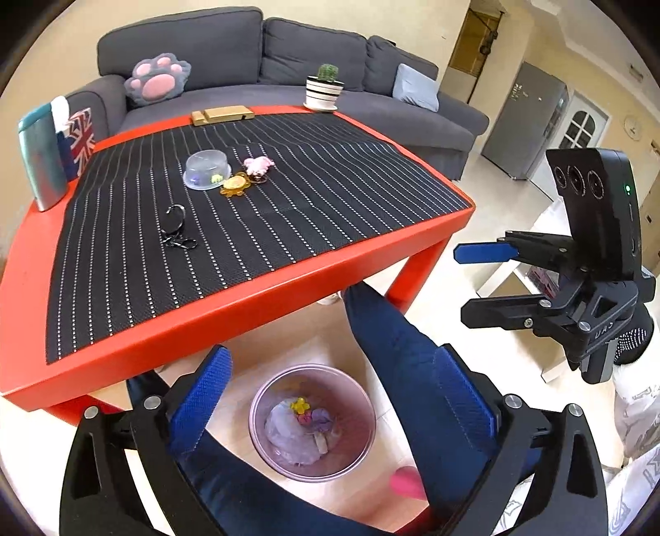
**please estimate depth for the spot at column 293, row 405
Use cm. Tell me briefly.**
Its depth is about 51.4 centimeters.

**does the spot at column 180, row 413 exceed 10 centimeters in distance from the camera
Reply YES or NO.**
NO.

**hey which is further back, the spot at column 480, row 188 or the spot at column 191, row 104
Tell me briefly.**
My answer is the spot at column 480, row 188.

**Give the 3D distance separating the spot at column 180, row 413 and the spot at column 385, row 492. Use cm. Tell me briefly.**
63.8 centimeters

**For this image, determine the depth of the spot at column 432, row 249. Use cm. Tell me briefly.**
About 46.6 centimeters from the camera.

**Say the depth of the spot at column 471, row 284. Use cm. Tell me briefly.**
98.3 centimeters from the camera.

**Would you say the spot at column 385, row 492 sits under 18 centimeters away from the camera? Reply YES or NO.**
NO.

**I need the actual distance from the spot at column 191, row 104 to the spot at column 480, row 188, not the on-screen one. Use cm. Tell me briefly.**
Around 214.2 centimeters, point to point.

